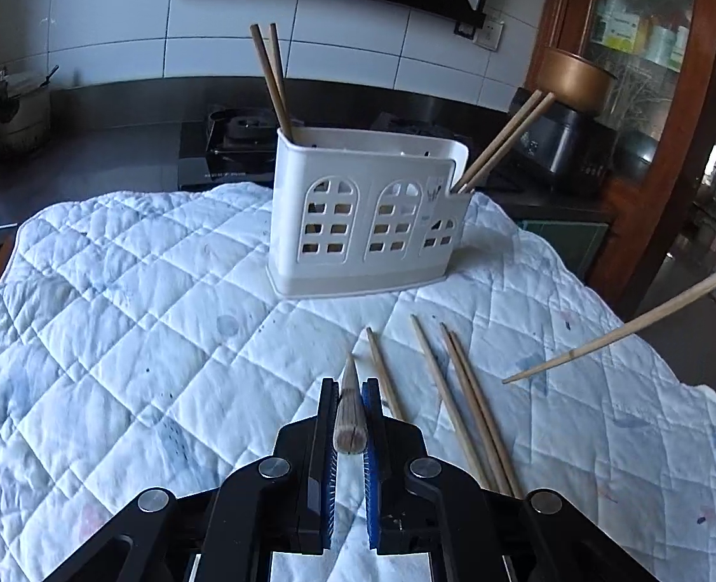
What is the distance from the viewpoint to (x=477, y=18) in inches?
36.52

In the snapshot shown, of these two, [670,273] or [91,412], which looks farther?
[670,273]

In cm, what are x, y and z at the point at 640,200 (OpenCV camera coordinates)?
(82.2, -26.3, 90.2)

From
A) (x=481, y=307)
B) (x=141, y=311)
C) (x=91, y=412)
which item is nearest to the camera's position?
(x=91, y=412)

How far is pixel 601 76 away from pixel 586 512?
102.7 centimetres

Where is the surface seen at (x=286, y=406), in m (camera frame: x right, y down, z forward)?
(-0.050, 0.081, 0.264)

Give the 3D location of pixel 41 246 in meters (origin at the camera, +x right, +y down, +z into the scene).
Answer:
(-0.370, -0.052, 0.347)

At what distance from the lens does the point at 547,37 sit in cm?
105.0

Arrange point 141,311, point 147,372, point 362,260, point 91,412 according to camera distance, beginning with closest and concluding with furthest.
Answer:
point 91,412
point 147,372
point 141,311
point 362,260

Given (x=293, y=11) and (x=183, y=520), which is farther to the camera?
(x=293, y=11)

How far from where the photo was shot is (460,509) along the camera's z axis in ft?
0.220

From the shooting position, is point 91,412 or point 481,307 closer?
point 91,412

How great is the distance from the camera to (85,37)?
0.639m

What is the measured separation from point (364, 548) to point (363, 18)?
1.145 m

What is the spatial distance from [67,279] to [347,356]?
0.291 m

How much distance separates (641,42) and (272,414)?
1386 mm

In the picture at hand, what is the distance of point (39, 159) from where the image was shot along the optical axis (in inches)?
23.41

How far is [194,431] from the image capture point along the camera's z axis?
0.759 ft

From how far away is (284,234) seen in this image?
0.326m

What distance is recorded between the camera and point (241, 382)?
27.2 centimetres

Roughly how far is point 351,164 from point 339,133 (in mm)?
64

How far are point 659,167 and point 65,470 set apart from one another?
51.52 inches

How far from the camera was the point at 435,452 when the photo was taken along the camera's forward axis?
255 mm
